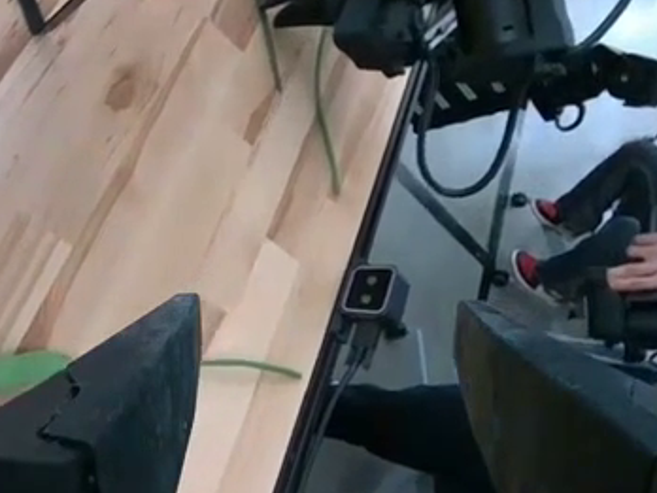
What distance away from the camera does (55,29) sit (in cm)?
37.1

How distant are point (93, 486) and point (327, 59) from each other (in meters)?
0.541

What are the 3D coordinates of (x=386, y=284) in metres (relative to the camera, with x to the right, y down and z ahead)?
(0.047, 0.031, 0.517)

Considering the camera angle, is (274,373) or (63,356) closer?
(63,356)

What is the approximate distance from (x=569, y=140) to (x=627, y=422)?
11.245ft

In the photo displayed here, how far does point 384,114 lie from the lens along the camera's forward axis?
618 millimetres

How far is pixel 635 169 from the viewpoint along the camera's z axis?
238.3cm

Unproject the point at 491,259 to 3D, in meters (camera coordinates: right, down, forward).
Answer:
(0.657, 0.051, 2.551)

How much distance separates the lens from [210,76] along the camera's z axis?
0.459 m

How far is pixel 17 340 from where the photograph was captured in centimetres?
34.1

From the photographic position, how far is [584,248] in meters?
2.337

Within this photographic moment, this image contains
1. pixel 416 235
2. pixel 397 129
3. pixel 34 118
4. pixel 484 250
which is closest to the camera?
pixel 34 118

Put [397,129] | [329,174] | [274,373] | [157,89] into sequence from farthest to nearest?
[397,129] → [329,174] → [274,373] → [157,89]

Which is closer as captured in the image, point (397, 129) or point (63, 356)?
point (63, 356)

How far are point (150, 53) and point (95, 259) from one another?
6.02 inches

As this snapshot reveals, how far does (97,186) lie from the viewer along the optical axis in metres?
0.385

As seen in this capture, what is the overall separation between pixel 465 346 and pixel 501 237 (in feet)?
8.631

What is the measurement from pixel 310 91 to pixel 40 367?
323 millimetres

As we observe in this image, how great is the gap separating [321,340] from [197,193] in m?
0.171

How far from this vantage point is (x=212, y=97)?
45.9 centimetres

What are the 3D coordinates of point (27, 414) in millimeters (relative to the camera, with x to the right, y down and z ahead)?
(-32, 18, 63)

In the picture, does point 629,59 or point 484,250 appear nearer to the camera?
point 629,59

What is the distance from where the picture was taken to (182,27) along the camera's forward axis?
44.3 centimetres
